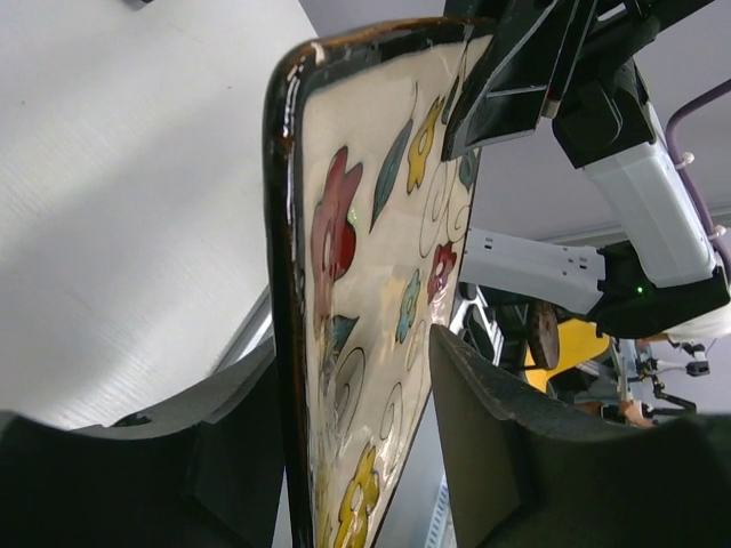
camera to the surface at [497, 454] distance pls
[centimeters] roughly 7.0 cm
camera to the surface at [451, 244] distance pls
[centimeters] roughly 25.1 cm
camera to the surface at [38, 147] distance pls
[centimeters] roughly 33.8 cm
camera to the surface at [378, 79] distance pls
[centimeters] roughly 8.4 cm
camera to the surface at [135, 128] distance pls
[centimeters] roughly 40.3 cm
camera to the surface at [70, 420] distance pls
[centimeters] roughly 33.2 cm
